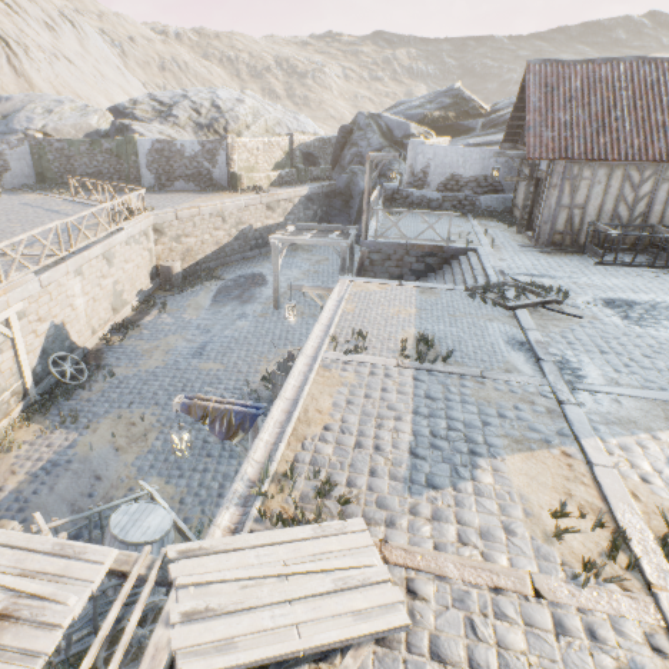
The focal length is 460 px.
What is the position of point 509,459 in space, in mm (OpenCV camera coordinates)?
(2245, 1622, 6323)

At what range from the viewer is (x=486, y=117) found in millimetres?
36362

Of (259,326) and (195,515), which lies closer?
(195,515)

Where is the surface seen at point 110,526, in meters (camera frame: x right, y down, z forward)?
(-3.26, 2.78, 6.41)

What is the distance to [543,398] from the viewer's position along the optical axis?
25.4ft

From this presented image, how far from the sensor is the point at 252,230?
25.9 m

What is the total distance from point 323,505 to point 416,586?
123 centimetres

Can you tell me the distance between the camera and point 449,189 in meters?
22.5

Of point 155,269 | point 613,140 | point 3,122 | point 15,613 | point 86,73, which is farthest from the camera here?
point 86,73

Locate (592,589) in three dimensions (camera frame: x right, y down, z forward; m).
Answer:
(2.39, 2.39, 4.68)

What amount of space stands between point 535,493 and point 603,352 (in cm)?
480

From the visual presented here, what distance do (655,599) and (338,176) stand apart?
1143 inches

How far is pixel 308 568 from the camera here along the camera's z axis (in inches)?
174

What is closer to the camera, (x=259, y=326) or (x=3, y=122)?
(x=259, y=326)

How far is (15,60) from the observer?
46630mm

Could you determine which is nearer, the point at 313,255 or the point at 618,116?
the point at 618,116

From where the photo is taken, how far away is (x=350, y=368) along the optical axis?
829 cm

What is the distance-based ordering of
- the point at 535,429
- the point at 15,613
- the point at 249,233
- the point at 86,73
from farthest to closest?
the point at 86,73 > the point at 249,233 > the point at 535,429 > the point at 15,613

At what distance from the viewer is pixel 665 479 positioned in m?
6.20

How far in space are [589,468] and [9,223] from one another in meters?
21.6

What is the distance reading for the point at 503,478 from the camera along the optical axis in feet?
19.7

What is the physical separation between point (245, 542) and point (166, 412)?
8498mm

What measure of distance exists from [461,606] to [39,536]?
13.4ft
